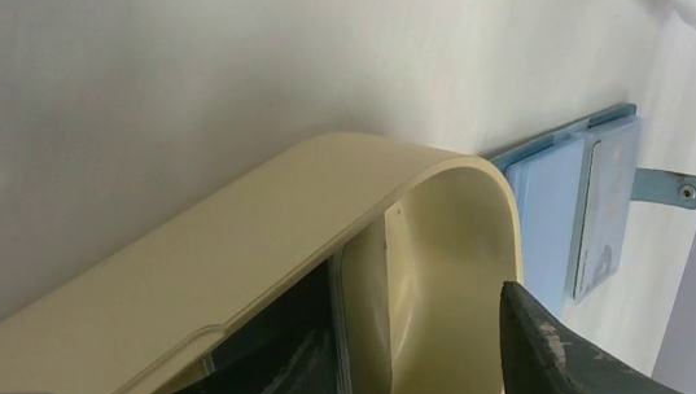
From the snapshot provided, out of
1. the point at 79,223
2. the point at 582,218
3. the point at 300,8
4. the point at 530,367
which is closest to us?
the point at 530,367

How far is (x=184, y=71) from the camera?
11.9 centimetres

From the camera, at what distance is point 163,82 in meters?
0.116

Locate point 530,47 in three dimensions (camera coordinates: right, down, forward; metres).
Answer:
(0.071, -0.058, 0.212)

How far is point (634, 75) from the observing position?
29.8cm

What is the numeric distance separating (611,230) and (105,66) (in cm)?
26.5

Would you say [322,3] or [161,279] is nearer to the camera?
[161,279]

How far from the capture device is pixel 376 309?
14.2 cm

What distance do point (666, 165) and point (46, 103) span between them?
41.4 centimetres

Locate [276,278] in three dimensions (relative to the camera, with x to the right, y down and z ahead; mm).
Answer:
(-11, 13, 93)

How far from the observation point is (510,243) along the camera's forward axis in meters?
0.148

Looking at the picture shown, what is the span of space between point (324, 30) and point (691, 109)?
0.383 m

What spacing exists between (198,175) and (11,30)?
0.136ft

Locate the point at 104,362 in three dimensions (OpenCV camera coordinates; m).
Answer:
(-0.036, 0.025, 0.089)

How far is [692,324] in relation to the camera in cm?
61.2

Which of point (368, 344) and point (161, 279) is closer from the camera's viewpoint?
point (161, 279)

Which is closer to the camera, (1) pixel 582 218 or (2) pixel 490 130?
(2) pixel 490 130

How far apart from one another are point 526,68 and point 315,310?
0.141 meters

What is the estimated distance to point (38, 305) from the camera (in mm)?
108

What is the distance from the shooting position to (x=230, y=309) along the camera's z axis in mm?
90

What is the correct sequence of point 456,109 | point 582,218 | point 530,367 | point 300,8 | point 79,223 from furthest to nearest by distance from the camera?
point 582,218 → point 456,109 → point 300,8 → point 79,223 → point 530,367

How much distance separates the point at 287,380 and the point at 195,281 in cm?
2.5

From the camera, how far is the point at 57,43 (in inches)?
4.04
